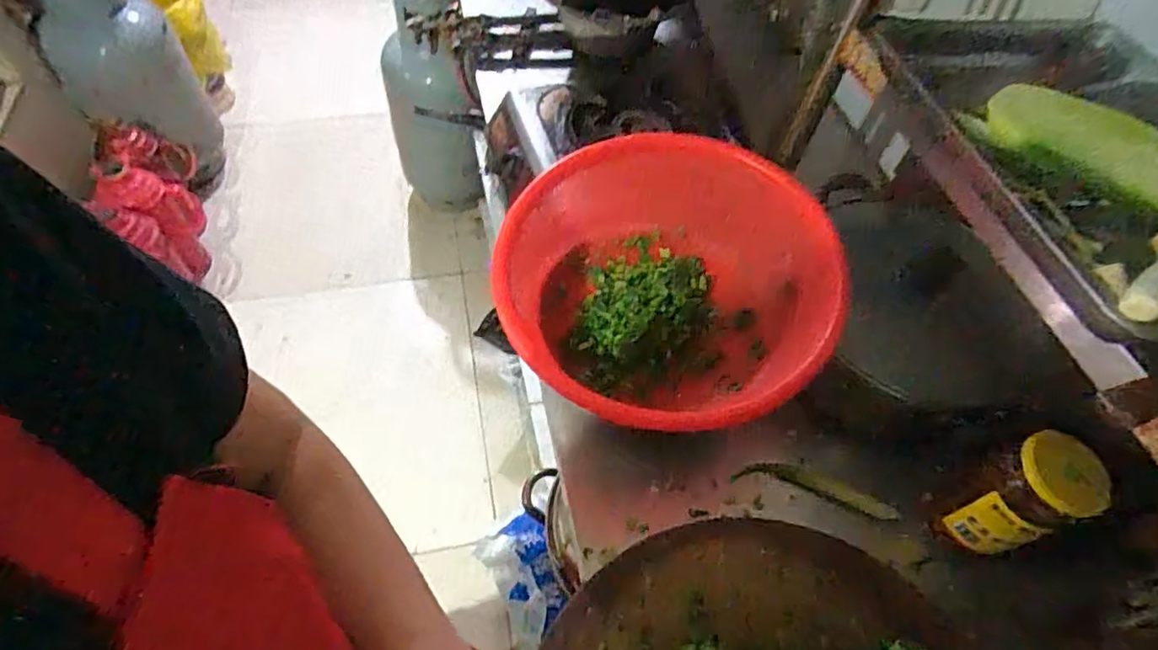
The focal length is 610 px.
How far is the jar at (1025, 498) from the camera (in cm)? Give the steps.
Edges: (976, 553), (1090, 447)
True size ≈ 16.4 cm
Size in the image = sqrt((1090 - 976)^2 + (553 - 447)^2) = 156 px
Distance from the camera = focal length * true size / size in the image = 610 * 16.4 / 156 = 64.1 cm
